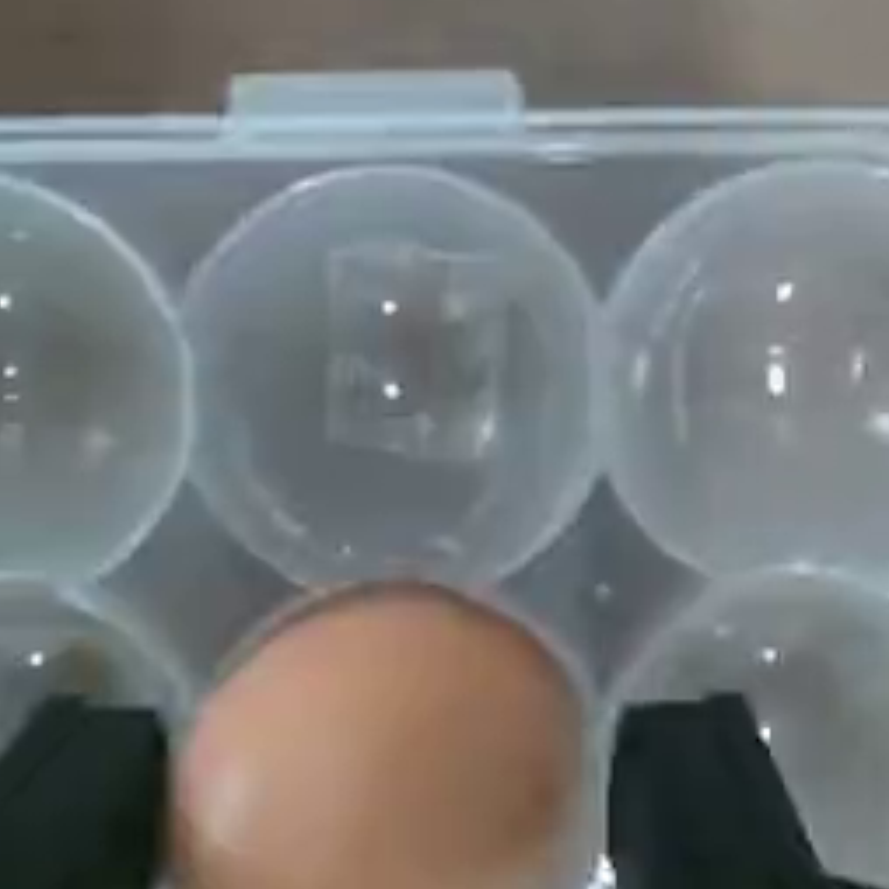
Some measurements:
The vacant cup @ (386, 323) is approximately 0.046 metres in width.
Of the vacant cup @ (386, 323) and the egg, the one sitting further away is the vacant cup.
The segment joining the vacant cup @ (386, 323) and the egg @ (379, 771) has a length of 0.052 metres.
